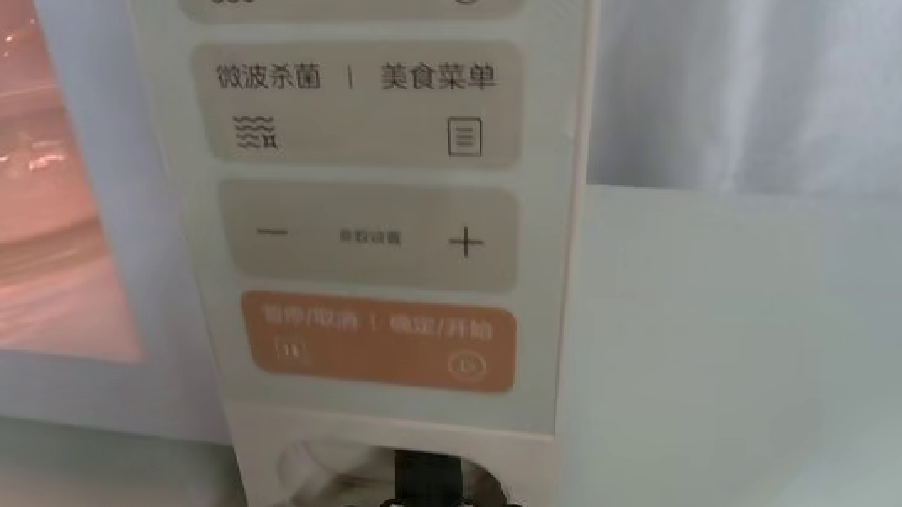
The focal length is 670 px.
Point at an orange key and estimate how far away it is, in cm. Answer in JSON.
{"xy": [377, 339], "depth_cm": 14.3}
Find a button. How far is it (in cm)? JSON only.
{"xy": [337, 470], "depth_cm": 16.8}
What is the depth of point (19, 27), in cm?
46.6
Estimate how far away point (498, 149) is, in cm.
11.6
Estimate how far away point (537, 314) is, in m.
0.13
